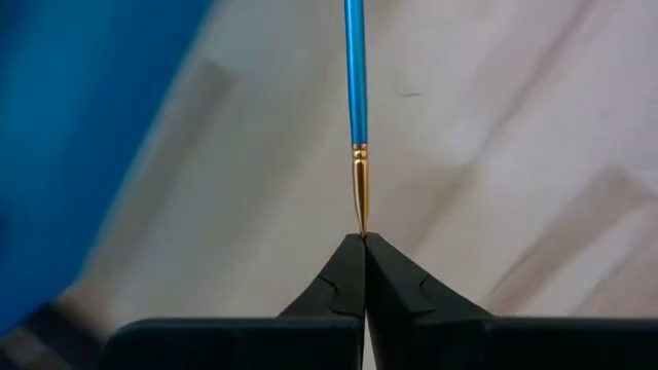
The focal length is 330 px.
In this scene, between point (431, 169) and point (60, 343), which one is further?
point (60, 343)

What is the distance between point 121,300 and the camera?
22.5cm

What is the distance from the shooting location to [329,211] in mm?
202

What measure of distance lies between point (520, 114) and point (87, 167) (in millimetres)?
242

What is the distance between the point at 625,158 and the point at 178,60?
0.851 feet

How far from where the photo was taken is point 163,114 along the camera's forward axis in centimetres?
20.5

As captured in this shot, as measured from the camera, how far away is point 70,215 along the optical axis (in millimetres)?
187

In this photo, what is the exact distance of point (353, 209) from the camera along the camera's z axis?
0.657 feet

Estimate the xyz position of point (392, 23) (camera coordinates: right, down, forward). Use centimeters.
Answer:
(3.4, -9.2, 18.5)

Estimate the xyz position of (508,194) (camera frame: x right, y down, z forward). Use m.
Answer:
(0.101, 0.004, 0.190)

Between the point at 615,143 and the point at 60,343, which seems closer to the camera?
the point at 615,143

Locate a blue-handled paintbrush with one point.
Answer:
(356, 71)

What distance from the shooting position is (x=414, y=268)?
0.259ft

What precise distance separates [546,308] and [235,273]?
0.191 meters

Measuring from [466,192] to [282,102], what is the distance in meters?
0.120

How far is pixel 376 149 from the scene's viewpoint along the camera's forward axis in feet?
0.638

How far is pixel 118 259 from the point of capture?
22.1 cm
